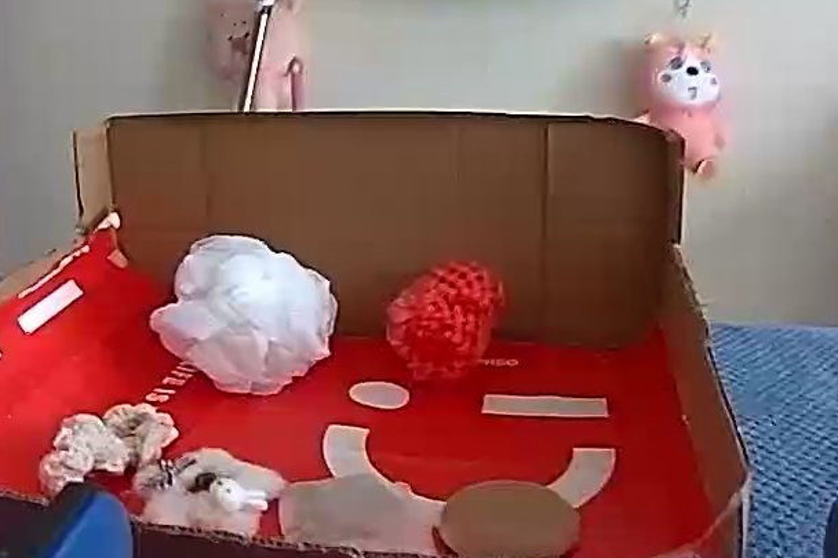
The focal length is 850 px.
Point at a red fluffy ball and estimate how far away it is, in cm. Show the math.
Pixel: (445, 313)
Opposite edges: (397, 355), (502, 285)
Apparent size = √((502 - 397)² + (355 - 285)²) = 126 px
Physical size ≈ 6.9 cm
Distance from the camera = focal length · physical size / apparent size = 850 · 6.9 / 126 = 46.5 cm
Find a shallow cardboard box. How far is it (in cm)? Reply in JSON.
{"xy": [568, 207], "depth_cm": 48.3}
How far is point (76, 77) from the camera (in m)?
1.526
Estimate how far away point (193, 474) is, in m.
0.333
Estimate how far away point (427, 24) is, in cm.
143.6
